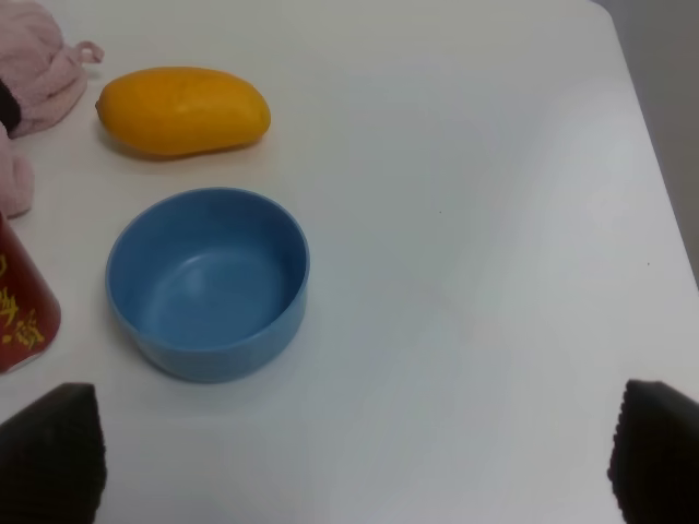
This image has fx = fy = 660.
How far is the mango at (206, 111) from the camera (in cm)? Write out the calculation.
Actual span ≈ 12.0 cm
Edge pixels: (97, 111), (269, 111)
Apparent span = 269 - 97 = 172 px
Distance from the camera = focal length · actual span / apparent span = 660 · 12.0 / 172 = 46.0 cm
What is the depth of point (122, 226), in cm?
45.9
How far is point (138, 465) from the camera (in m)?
0.358
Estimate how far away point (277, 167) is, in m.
0.500
